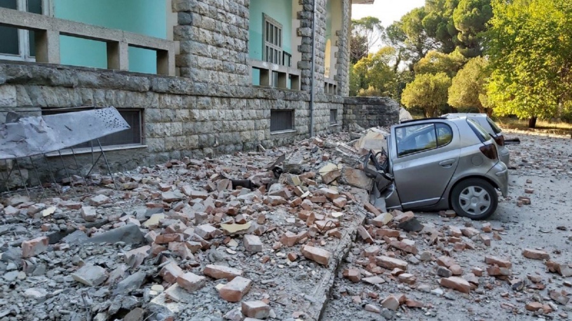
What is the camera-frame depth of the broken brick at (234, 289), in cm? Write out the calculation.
Edge pixels: (222, 299), (251, 280)
Real size across the line of sight ≈ 25.6 cm
Apparent size = √((251 − 222)² + (299 − 280)²) = 35 px
Focal length ≈ 440 px
Depth = focal length × real size / apparent size = 440 × 25.6 / 35 = 321.8 cm
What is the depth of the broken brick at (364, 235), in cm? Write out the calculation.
Edge pixels: (359, 226), (371, 243)
Real size across the line of sight ≈ 26.1 cm
Apparent size = √((371 − 359)² + (243 − 226)²) = 21 px
Depth = focal length × real size / apparent size = 440 × 26.1 / 21 = 546.9 cm
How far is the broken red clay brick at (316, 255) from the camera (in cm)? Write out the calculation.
Edge pixels: (301, 247), (329, 260)
Real size across the line of sight ≈ 28.8 cm
Apparent size = √((329 − 301)² + (260 − 247)²) = 31 px
Depth = focal length × real size / apparent size = 440 × 28.8 / 31 = 408.8 cm
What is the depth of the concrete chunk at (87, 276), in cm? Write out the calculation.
Edge pixels: (74, 271), (106, 279)
Real size across the line of sight ≈ 26.0 cm
Apparent size = √((106 − 74)² + (279 − 271)²) = 33 px
Depth = focal length × real size / apparent size = 440 × 26.0 / 33 = 346.7 cm
